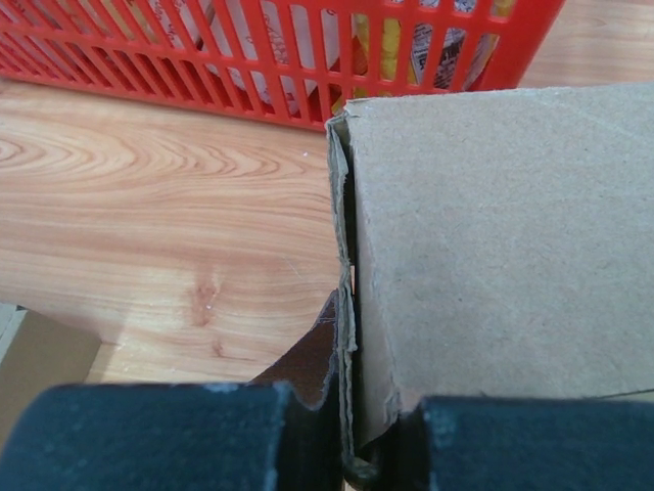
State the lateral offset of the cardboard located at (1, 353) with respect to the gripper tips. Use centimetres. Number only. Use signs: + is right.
-15.4
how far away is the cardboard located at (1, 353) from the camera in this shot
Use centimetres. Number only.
18.7
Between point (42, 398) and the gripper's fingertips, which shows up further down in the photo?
point (42, 398)
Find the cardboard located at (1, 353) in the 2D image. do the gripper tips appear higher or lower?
higher
